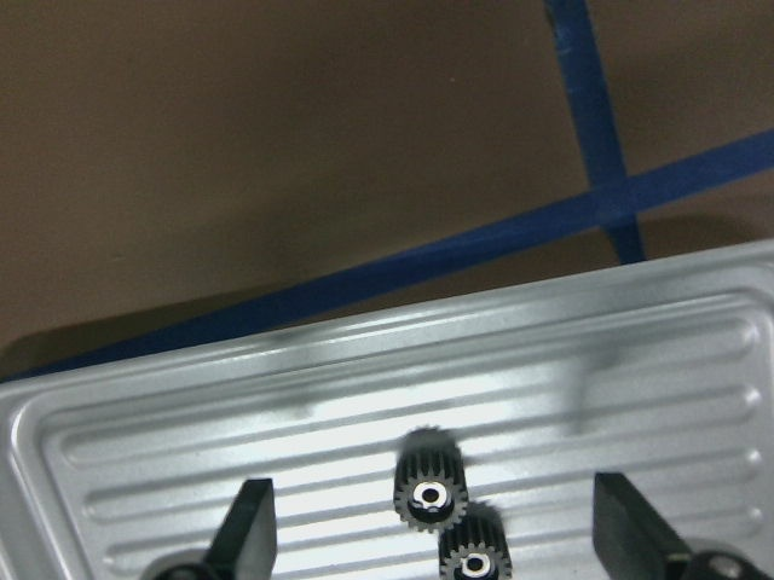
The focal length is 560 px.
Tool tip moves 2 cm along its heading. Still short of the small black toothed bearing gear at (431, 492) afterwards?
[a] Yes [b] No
[b]
